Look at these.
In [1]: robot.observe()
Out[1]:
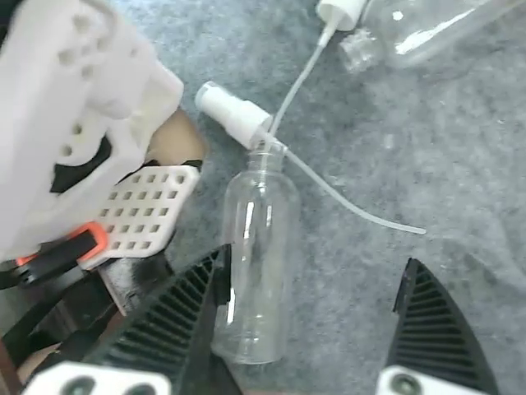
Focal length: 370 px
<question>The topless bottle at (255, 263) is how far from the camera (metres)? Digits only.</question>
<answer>0.214</answer>
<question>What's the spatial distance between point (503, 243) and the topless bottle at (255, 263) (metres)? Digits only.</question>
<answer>0.142</answer>
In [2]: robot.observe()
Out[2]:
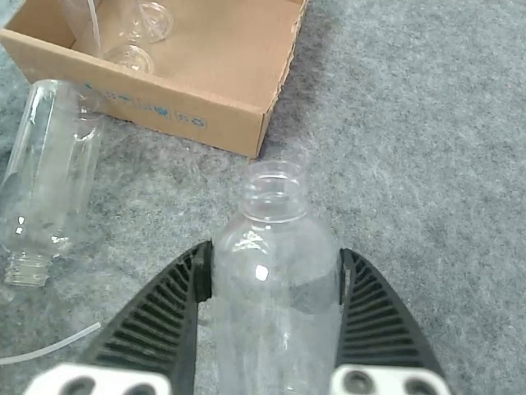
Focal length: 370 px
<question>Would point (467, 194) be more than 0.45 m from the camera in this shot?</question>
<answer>No</answer>
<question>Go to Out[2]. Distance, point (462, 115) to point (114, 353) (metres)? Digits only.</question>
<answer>0.282</answer>
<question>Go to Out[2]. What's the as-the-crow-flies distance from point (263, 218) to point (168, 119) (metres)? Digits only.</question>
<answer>0.125</answer>
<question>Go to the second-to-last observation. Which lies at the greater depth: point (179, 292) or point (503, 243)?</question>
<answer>point (503, 243)</answer>
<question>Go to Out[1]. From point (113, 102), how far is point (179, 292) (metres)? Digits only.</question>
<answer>0.077</answer>
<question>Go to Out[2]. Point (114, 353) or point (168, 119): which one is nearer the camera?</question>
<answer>point (114, 353)</answer>
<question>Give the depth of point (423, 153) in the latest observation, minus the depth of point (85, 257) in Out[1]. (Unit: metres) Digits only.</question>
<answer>0.053</answer>
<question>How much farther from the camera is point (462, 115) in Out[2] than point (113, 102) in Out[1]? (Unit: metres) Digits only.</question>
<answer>0.140</answer>
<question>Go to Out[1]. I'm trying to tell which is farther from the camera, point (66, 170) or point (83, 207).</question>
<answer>point (83, 207)</answer>
